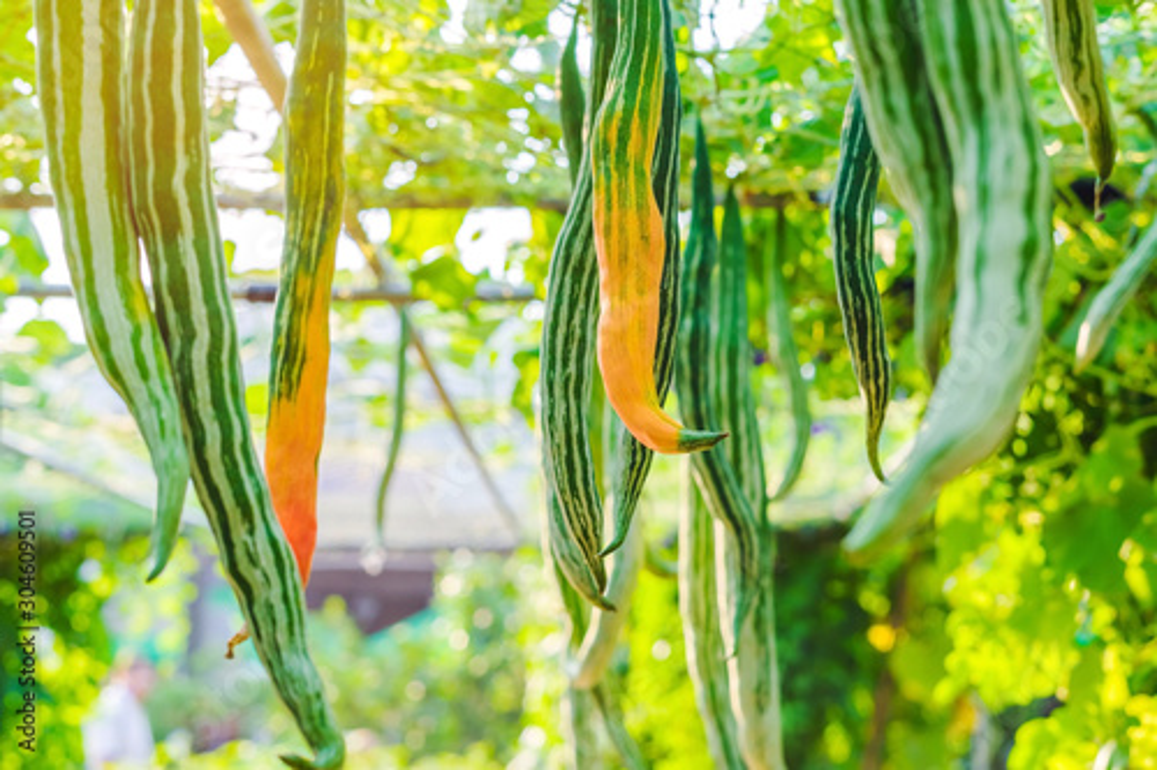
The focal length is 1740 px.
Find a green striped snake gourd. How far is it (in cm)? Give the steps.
Position in the image: (704, 398)
Endpoints: (699, 121), (737, 634)
Span in pixels = sqrt((737 - 699)**2 + (634 - 121)**2) = 514 px
Actual span ~ 43.0 cm
Distance from the camera = focal length * actual span / span in pixels = 1740 * 43.0 / 514 = 145.6 cm
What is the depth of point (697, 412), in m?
1.47
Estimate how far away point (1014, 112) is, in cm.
95.9
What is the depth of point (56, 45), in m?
1.13
